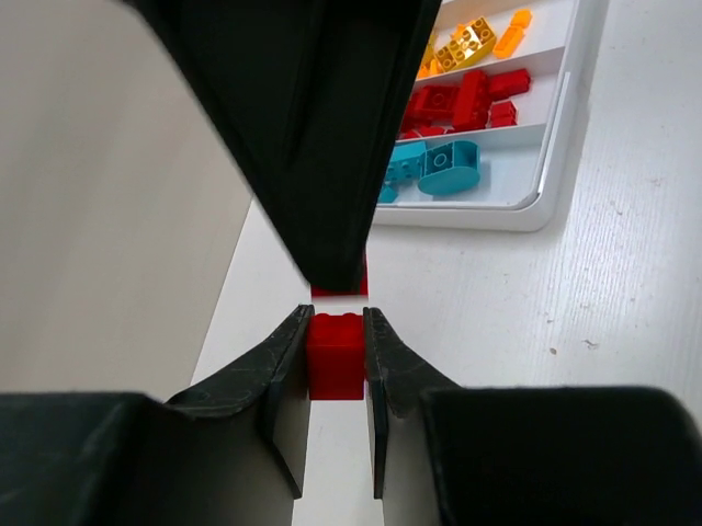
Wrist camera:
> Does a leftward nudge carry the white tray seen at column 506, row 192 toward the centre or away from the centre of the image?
Toward the centre.
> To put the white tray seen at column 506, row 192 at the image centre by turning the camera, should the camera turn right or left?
Right.
